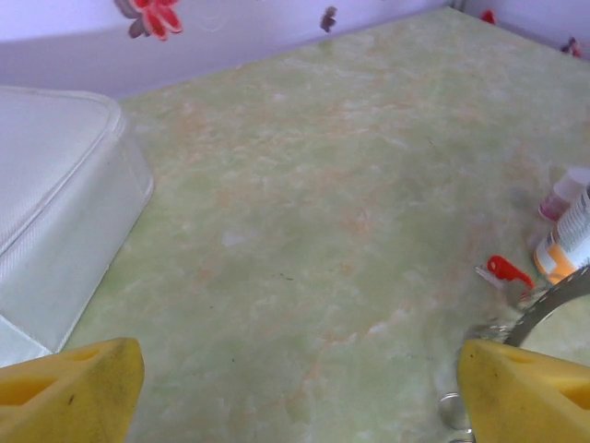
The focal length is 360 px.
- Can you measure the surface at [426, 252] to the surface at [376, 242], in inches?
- 1.8 inches.
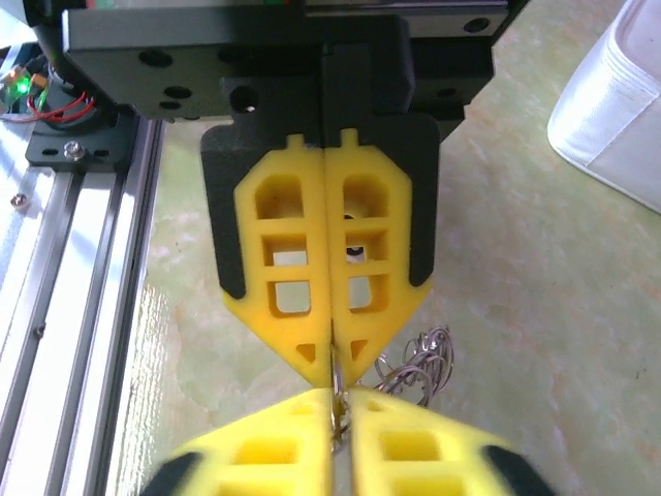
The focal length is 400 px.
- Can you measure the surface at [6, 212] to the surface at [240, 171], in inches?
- 10.9 inches.
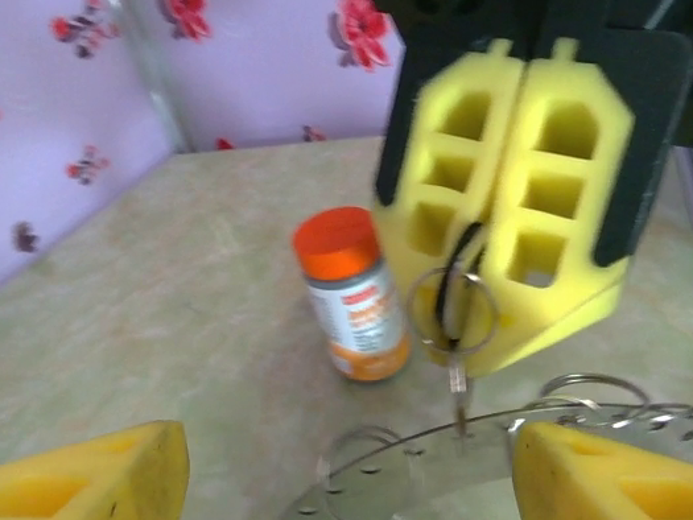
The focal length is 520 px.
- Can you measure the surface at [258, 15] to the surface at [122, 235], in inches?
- 14.2 inches.
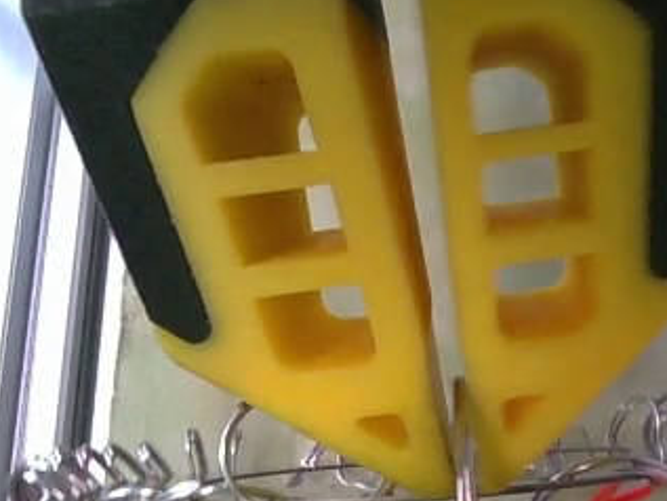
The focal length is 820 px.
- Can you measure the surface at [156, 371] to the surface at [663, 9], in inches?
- 8.5 inches.
